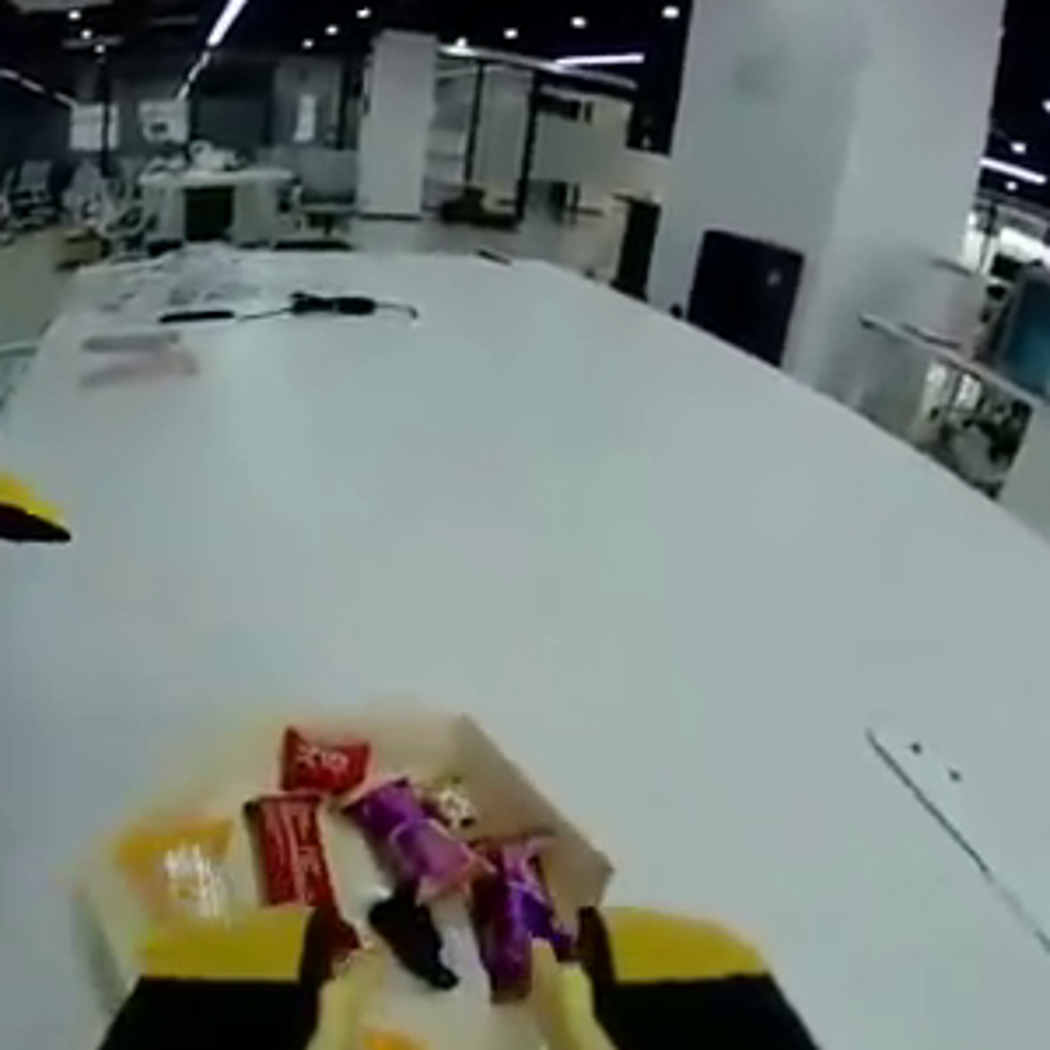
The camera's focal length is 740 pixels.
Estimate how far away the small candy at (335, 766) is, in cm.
35.7
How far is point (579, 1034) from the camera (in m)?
0.077
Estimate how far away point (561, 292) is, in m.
1.465
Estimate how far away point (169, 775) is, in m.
0.346
